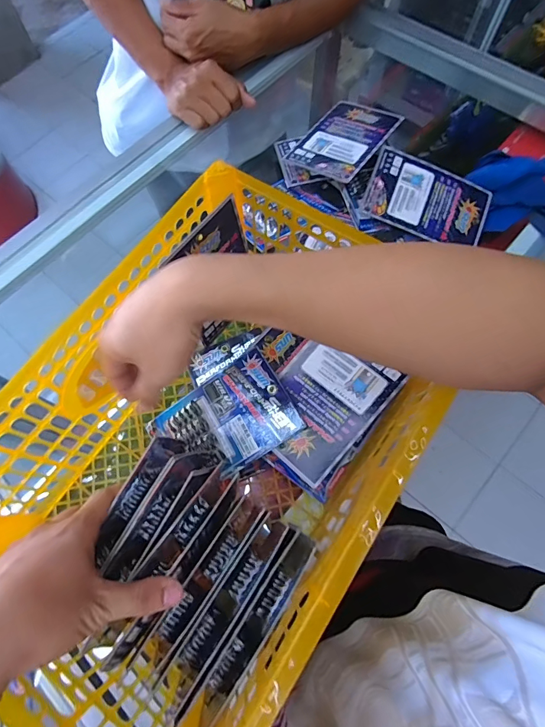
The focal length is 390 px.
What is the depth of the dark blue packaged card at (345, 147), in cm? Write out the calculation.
Edges: (286, 158), (403, 117)
Actual span ≈ 17.5 cm
Span in the image = √((403 − 286)² + (158 − 117)²) = 124 px
Depth = focal length × actual span ÷ span in the image = 390 × 17.5 ÷ 124 = 55.0 cm
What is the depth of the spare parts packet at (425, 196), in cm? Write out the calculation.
Edges: (370, 178), (483, 226)
Actual span ≈ 16.3 cm
Span in the image = √((483 − 370)² + (226 − 178)²) = 123 px
Depth = focal length × actual span ÷ span in the image = 390 × 16.3 ÷ 123 = 51.7 cm
